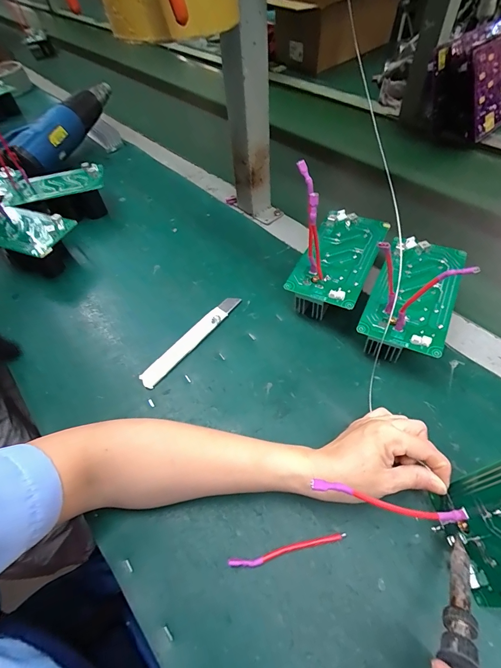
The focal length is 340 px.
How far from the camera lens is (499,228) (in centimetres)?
48.8

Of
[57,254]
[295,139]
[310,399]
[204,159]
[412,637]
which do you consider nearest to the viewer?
[412,637]

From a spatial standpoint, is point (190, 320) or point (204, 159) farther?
point (204, 159)

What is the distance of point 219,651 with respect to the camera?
24.6cm

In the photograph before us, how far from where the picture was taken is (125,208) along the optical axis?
1.891 ft

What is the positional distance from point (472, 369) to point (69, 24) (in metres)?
1.586

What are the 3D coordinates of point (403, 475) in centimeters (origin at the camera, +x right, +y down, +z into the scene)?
(12.0, 11.0, 26.3)

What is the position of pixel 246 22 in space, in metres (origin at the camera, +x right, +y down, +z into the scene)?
(-0.005, -0.332, 0.360)

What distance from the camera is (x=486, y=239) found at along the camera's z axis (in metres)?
0.474

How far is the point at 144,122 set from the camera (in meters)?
0.774

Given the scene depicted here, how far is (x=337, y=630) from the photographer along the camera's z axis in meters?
0.250

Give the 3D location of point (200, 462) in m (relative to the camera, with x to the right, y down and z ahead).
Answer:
(-0.040, 0.104, 0.273)

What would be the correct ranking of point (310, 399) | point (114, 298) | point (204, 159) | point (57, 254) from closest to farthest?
point (310, 399) → point (114, 298) → point (57, 254) → point (204, 159)

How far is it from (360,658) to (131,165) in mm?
751

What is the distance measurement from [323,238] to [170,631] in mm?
411

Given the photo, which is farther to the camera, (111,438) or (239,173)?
(239,173)

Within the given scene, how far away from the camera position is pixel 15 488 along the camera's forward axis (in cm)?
22.6

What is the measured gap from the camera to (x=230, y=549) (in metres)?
0.284

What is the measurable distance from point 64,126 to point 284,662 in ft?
2.675

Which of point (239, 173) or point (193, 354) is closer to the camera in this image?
point (193, 354)

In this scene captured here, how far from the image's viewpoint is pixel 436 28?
1.936 ft

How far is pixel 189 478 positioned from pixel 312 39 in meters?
1.096

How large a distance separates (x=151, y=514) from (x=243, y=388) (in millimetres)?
147
